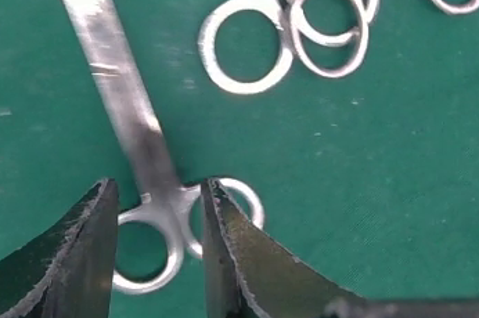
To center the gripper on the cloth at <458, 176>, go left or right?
right

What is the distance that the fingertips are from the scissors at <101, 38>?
4.4 cm

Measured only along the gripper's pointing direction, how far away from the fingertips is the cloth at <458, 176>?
1.7 cm

